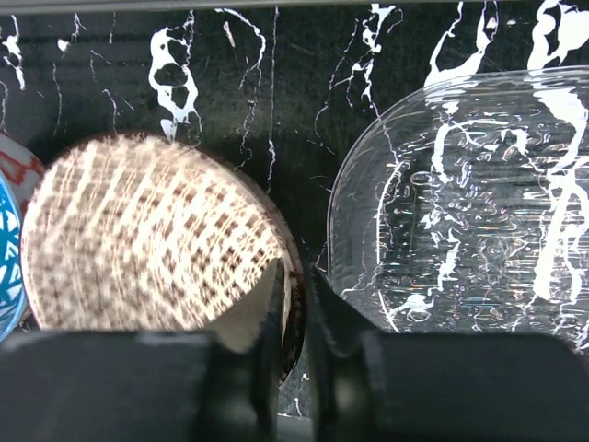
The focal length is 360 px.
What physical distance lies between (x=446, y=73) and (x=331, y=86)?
49 millimetres

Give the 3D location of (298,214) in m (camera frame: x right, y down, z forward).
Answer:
(0.000, -0.005, 0.177)

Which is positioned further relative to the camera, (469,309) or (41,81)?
(41,81)

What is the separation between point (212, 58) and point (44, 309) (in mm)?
131

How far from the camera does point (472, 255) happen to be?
16.4 centimetres

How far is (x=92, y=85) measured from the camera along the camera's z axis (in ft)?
0.605

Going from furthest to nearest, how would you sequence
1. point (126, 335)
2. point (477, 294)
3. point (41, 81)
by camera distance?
point (41, 81) > point (477, 294) > point (126, 335)

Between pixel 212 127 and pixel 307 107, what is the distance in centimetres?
4.8

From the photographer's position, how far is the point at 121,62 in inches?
7.03

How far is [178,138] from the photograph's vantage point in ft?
0.594

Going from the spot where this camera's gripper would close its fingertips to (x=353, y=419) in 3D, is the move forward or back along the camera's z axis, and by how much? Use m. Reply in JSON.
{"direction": "back", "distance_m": 0.098}

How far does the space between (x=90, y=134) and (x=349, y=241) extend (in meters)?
0.148

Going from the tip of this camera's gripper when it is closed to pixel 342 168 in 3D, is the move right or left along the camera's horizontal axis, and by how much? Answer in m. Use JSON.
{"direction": "right", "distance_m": 0.022}

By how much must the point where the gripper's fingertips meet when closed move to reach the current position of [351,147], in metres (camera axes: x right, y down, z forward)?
(0.026, -0.055, 0.016)

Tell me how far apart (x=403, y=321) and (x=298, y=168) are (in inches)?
3.59

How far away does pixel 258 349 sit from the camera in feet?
0.220

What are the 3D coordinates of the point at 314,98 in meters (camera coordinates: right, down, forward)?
(0.007, -0.058, 0.164)

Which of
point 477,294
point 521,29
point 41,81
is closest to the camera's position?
point 521,29

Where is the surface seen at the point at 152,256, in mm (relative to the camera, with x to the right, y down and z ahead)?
(-61, 13, 149)

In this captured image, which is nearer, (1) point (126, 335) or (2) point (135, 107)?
(1) point (126, 335)

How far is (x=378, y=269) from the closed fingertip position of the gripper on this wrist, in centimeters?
4.8

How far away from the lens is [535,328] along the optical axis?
0.542 ft

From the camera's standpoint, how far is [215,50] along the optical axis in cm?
16.8

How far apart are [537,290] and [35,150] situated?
0.268 metres

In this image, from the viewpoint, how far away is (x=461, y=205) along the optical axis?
0.160 meters

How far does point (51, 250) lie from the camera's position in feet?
0.456

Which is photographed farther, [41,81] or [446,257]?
[41,81]
